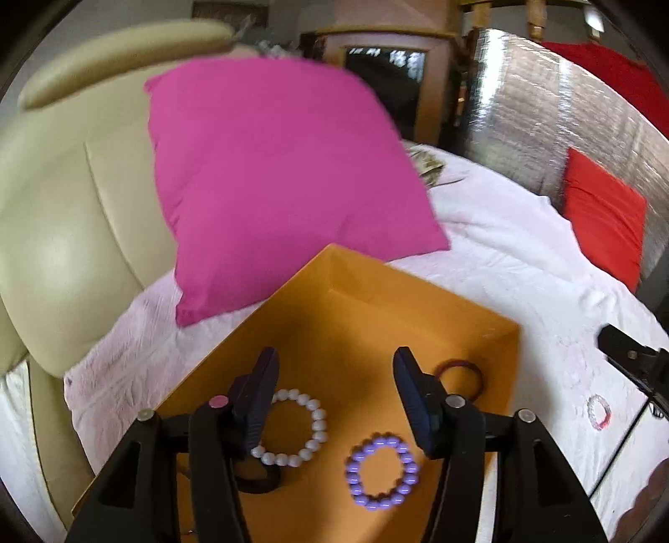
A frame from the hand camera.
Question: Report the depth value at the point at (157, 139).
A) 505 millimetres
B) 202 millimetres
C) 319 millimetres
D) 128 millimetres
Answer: B)

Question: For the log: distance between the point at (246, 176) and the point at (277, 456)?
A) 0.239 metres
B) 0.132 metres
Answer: A)

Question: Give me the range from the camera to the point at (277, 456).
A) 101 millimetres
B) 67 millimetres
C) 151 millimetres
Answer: C)

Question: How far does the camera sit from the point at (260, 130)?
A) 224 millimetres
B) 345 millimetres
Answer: A)

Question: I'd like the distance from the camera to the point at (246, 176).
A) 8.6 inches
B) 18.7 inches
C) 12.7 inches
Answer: A)

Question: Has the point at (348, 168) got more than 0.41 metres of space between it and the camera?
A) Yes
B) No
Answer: B)

